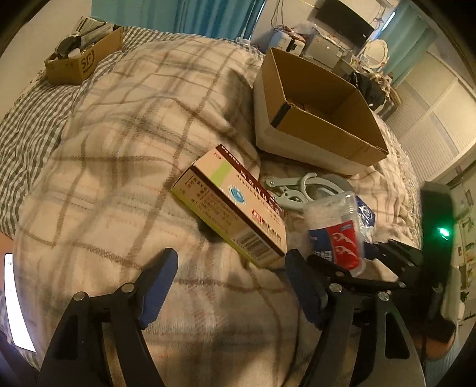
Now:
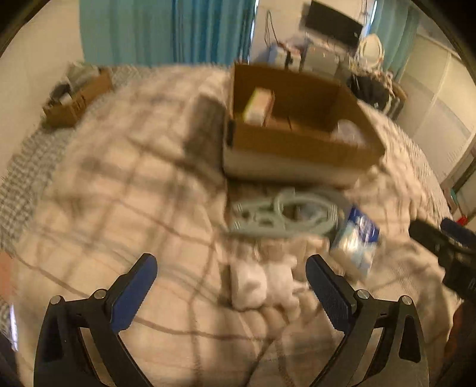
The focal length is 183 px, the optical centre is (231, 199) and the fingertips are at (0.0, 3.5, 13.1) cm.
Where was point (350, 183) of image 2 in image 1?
[353, 174]
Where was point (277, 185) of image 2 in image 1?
[297, 166]
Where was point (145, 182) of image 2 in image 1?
[195, 149]
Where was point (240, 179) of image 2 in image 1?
[268, 157]
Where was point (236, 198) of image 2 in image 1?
[264, 174]
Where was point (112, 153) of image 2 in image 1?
[160, 113]
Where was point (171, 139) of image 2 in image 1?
[214, 108]
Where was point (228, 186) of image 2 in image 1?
[260, 161]
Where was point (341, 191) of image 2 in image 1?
[346, 180]
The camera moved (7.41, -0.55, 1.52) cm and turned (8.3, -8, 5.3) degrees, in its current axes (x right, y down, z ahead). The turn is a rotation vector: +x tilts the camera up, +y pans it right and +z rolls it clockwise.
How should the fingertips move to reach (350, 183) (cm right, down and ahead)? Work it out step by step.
Same point in image 1: (353, 174)
Lens distortion: too large to triangulate
Estimated depth ~ 22.0 cm
Right of the camera ~ 16.9 cm
Down from the camera ~ -2.2 cm
Offset = (right, down, depth) - fingertips = (16.9, -2.2, 22.0) - (0.0, 3.5, 13.1) = (16.9, -5.7, 8.9) cm
Would closing now pinch that exact spot? no
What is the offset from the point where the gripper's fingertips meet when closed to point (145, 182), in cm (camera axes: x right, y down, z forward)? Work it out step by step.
Same point in image 1: (195, 149)
Lens distortion: too large to triangulate
Estimated depth ~ 17.2 cm
Right of the camera ~ -8.8 cm
Down from the camera ~ -1.8 cm
Offset = (right, down, depth) - fingertips = (-8.8, -1.8, 17.2) - (0.0, 3.5, 13.1) = (-8.8, -5.3, 4.1) cm
Would closing now pinch that exact spot? no
